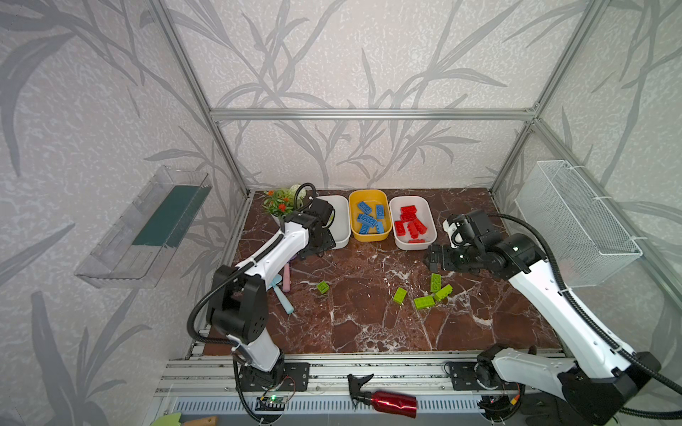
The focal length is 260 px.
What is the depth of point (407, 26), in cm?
77.3
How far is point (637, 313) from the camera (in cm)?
64.1
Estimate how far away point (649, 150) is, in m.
0.616
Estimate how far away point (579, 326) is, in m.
0.407
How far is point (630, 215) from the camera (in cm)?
65.4
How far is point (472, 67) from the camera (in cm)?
86.0
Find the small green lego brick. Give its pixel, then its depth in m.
(400, 294), 0.899 m
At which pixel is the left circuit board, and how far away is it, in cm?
(276, 401), 71.3 cm
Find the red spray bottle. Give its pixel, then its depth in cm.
(379, 400), 68.1 cm
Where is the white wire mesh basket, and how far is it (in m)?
(601, 252), 0.598 m
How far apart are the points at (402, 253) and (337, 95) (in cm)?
63.3
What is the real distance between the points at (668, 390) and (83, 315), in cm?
101.7
